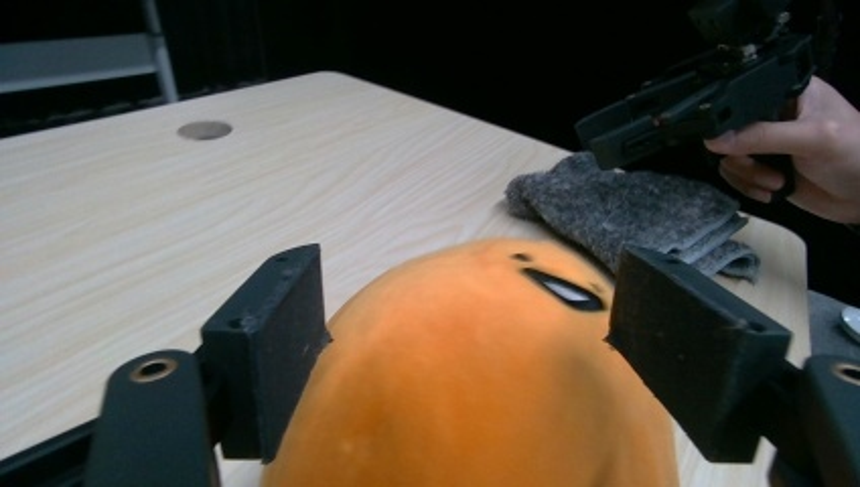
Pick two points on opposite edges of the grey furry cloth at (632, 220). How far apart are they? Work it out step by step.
True span: about 18.7 cm
Edges: (509, 188), (754, 252)
Span in the image = sqrt((754 - 509)^2 + (252 - 188)^2) = 253 px
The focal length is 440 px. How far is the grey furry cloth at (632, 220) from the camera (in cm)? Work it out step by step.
Depth = focal length * true span / span in the image = 440 * 18.7 / 253 = 32.5 cm
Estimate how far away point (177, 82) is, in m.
1.829
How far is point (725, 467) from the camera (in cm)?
20.4
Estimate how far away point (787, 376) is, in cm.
6.8
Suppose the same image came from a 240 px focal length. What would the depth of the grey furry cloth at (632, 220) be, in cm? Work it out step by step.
Depth = focal length * true span / span in the image = 240 * 18.7 / 253 = 17.7 cm
